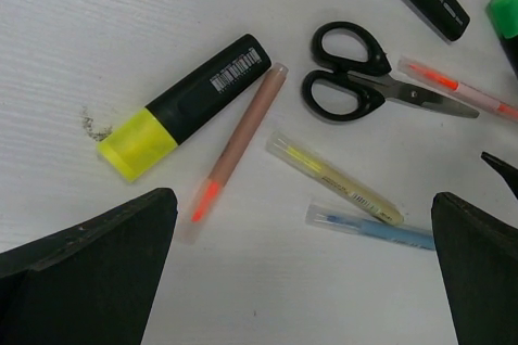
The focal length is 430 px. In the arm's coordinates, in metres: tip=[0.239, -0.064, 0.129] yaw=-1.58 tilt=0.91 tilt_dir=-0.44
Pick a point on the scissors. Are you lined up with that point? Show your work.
Scissors: pixel (366, 78)
Going straight down, the gripper lands at: (217, 164)
Gap right in the image: about 0.102 m
Gap up in the image: about 0.054 m
Image right, in the arm's axes = (cos(yaw), sin(yaw)) = (cos(-1.58), sin(-1.58)) = (-0.009, -1.000)
Image up, in the arm's axes = (-sin(yaw), cos(yaw)) = (1.000, -0.009)
Move = gap right * image right + gap up * image up = 0.102 * (-0.009, -1.000) + 0.054 * (1.000, -0.009) = (0.053, -0.102) m
Target = tip + move = (0.239, -0.064) + (0.053, -0.102) = (0.292, -0.166) m
Length of the move = sqrt(0.053^2 + (-0.102)^2) = 0.115 m
Lined up (within 0.02 m)? 0.115 >= 0.02, so no
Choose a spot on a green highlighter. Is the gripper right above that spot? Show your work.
Green highlighter: pixel (506, 10)
Going straight down, the gripper lands at: (217, 164)
Gap right in the image: about 0.223 m
Gap up in the image: about 0.111 m
Image right, in the arm's axes = (cos(yaw), sin(yaw)) = (cos(-1.58), sin(-1.58)) = (-0.009, -1.000)
Image up, in the arm's axes = (-sin(yaw), cos(yaw)) = (1.000, -0.009)
Move = gap right * image right + gap up * image up = 0.223 * (-0.009, -1.000) + 0.111 * (1.000, -0.009) = (0.109, -0.224) m
Target = tip + move = (0.239, -0.064) + (0.109, -0.224) = (0.348, -0.288) m
Length of the move = sqrt(0.109^2 + (-0.224)^2) = 0.249 m
Lined up (within 0.02 m)? 0.249 >= 0.02, so no
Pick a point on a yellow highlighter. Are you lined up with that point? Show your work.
Yellow highlighter: pixel (279, 143)
Going straight down, the gripper lands at: (217, 164)
Gap right in the image: about 0.039 m
Gap up in the image: about 0.011 m
Image right, in the arm's axes = (cos(yaw), sin(yaw)) = (cos(-1.58), sin(-1.58)) = (-0.009, -1.000)
Image up, in the arm's axes = (-sin(yaw), cos(yaw)) = (1.000, -0.009)
Move = gap right * image right + gap up * image up = 0.039 * (-0.009, -1.000) + 0.011 * (1.000, -0.009) = (0.011, -0.039) m
Target = tip + move = (0.239, -0.064) + (0.011, -0.039) = (0.250, -0.103) m
Length of the move = sqrt(0.011^2 + (-0.039)^2) = 0.041 m
Lined up (within 0.02 m)? 0.041 >= 0.02, so no
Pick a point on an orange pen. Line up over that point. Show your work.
Orange pen: pixel (412, 67)
Going straight down, the gripper lands at: (217, 164)
Gap right in the image: about 0.140 m
Gap up in the image: about 0.063 m
Image right, in the arm's axes = (cos(yaw), sin(yaw)) = (cos(-1.58), sin(-1.58)) = (-0.009, -1.000)
Image up, in the arm's axes = (-sin(yaw), cos(yaw)) = (1.000, -0.009)
Move = gap right * image right + gap up * image up = 0.140 * (-0.009, -1.000) + 0.063 * (1.000, -0.009) = (0.062, -0.141) m
Target = tip + move = (0.239, -0.064) + (0.062, -0.141) = (0.301, -0.205) m
Length of the move = sqrt(0.062^2 + (-0.141)^2) = 0.154 m
Lined up before moving (within 0.02 m)? 0.154 >= 0.02, so no
